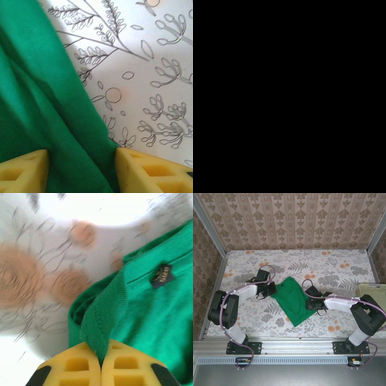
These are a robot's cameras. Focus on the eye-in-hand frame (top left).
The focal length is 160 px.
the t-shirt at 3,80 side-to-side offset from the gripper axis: 4.5 cm to the left
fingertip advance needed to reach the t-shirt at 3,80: 1.6 cm
